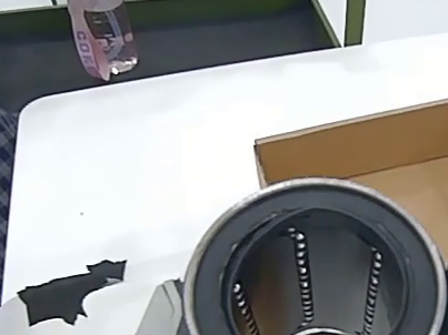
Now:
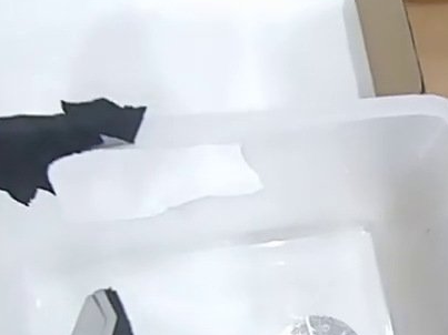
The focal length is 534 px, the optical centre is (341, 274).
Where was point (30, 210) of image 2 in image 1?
[75, 329]
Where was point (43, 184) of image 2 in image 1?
[81, 311]
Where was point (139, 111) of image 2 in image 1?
[123, 263]
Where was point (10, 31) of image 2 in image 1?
[61, 255]
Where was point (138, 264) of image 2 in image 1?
out of view
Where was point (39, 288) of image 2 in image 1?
out of view
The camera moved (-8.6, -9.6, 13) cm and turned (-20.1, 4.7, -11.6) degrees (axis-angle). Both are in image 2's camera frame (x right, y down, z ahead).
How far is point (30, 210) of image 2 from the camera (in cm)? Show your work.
In image 1: (75, 329)
Lens distortion: too large to triangulate
Estimated depth ≈ 19.1 cm
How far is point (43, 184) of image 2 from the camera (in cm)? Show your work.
In image 1: (81, 311)
Lens distortion: small
With the camera's turn undone = (81, 311) rotated by (20.1, -4.7, 11.6) degrees = (25, 53)
Shift in y = 53 - 184 = -131 px
Pixels from centre = 53 - 274 = -221 px
Depth = (focal length × move down - pixels from centre × move ahead) / shift = (534 × (-9.6) - (-221) × 13) / (-131) = (-5126.4 - (-2873)) / (-131) = -2253.4 / (-131) = 17.2 cm
